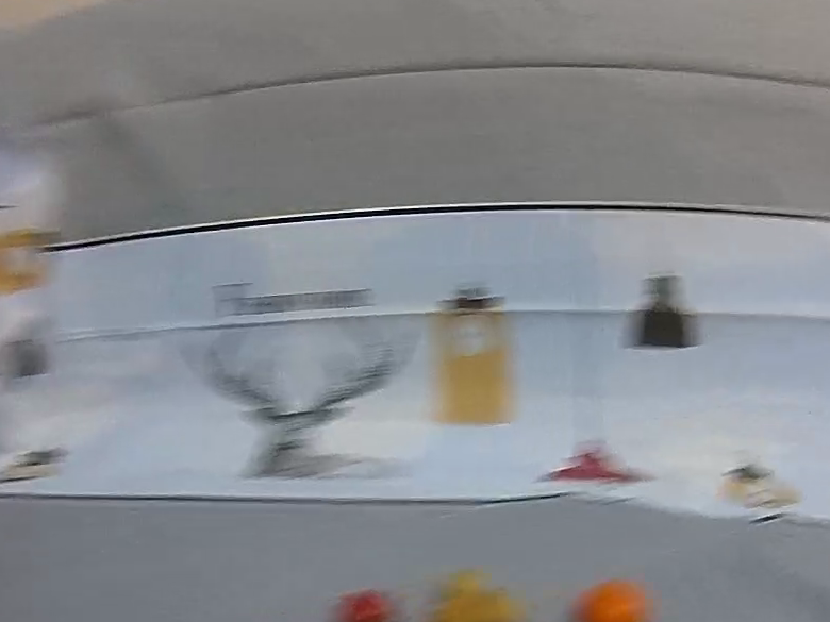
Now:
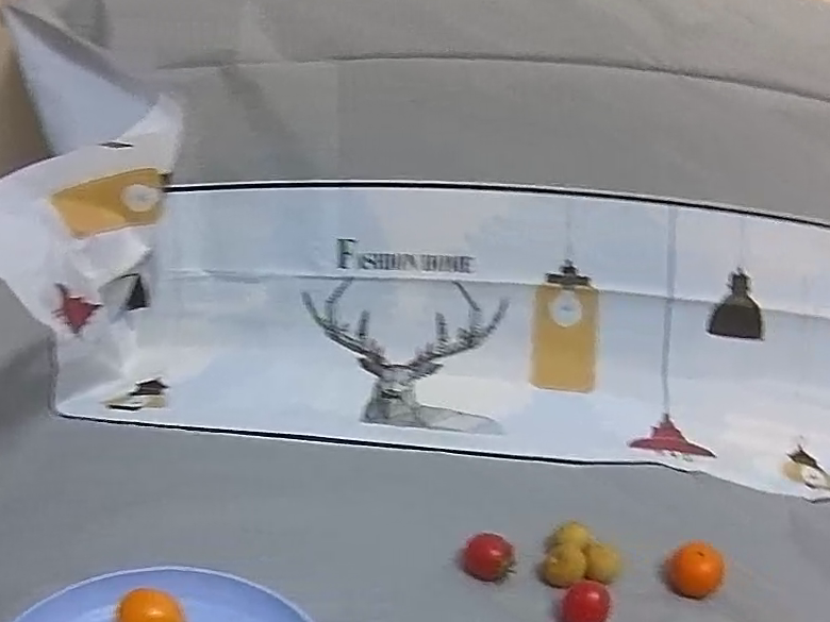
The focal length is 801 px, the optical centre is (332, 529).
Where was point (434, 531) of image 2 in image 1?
[313, 591]
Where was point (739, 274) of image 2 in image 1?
[665, 277]
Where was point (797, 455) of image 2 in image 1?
[742, 470]
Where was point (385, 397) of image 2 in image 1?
[279, 449]
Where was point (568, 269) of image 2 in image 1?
[469, 292]
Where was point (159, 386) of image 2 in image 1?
[45, 456]
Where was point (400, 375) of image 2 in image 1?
[294, 425]
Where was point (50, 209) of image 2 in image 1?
out of view
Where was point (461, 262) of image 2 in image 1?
[355, 296]
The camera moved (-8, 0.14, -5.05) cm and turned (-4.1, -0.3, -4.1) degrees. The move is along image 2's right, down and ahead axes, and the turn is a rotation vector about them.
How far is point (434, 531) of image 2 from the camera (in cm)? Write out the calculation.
In image 1: (313, 591)
Lens distortion: small
Without the rotation = (313, 591) rotated by (4.1, 0.3, 4.1) degrees = (315, 532)
Parallax in x = 315 - 434 = -119 px
Pixels from centre = 315 - 332 = -17 px
Depth = (focal length × move right - pixels from centre × move ahead) / parallax = (801 × (-8) - (-17) × (-5.05)) / (-119) = (-6408 - 85.85) / (-119) = -6493.85 / (-119) = 54.6 cm
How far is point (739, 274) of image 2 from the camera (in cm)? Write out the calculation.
In image 1: (665, 277)
Lens distortion: too large to triangulate
Depth ≈ 62.6 cm
